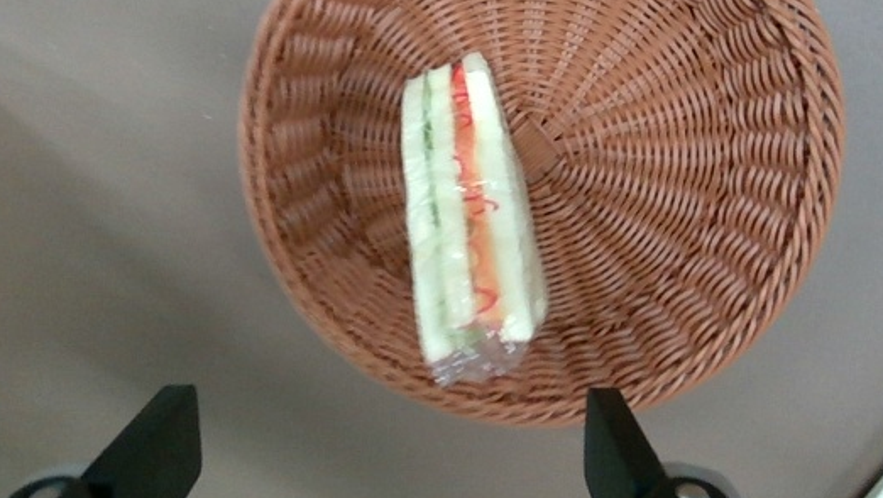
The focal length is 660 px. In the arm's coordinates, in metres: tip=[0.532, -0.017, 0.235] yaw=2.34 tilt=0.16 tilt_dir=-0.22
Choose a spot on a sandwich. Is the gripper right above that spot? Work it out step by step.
Sandwich: at (474, 215)
Where the gripper would land: (456, 232)
Error right in the picture ≈ 0.007 m
Error up in the picture ≈ 0.006 m
Picture right, in the arm's axes = (cos(yaw), sin(yaw)) = (cos(2.34), sin(2.34)) = (-0.696, 0.718)
Picture up, in the arm's axes = (-sin(yaw), cos(yaw)) = (-0.718, -0.696)
Move = error right × picture right + error up × picture up = 0.007 × (-0.696, 0.718) + 0.006 × (-0.718, -0.696) = (-0.009, 0.001) m
New position = tip + move = (0.532, -0.017) + (-0.009, 0.001) = (0.523, -0.016) m
Distance to move = √((-0.009)² + 0.001²) = 0.009 m
Lined up (within 0.02 m)? 0.009 < 0.02, so yes
